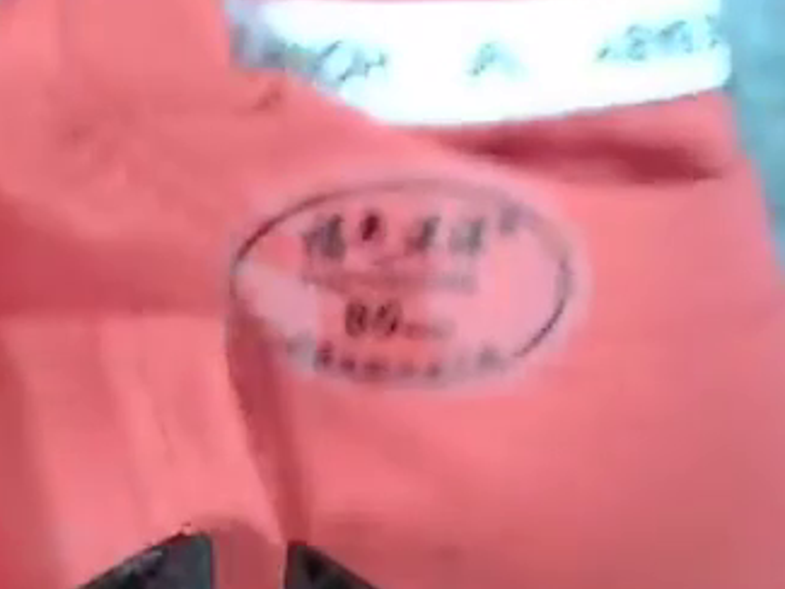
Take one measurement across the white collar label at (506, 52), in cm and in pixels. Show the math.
Real size ≈ 5.9 cm
Opposite edges: (239, 61), (727, 46)
Size in pixels = sqrt((727 - 239)^2 + (61 - 46)^2) = 488 px
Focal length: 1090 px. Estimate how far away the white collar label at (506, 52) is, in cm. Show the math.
Distance = focal length * real size / size in pixels = 1090 * 5.9 / 488 = 13.2 cm
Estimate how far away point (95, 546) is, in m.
0.14
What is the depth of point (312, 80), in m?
0.12
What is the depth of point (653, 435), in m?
0.14
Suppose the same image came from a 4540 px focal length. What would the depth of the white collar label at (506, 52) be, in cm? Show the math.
Distance = focal length * real size / size in pixels = 4540 * 5.9 / 488 = 54.9 cm
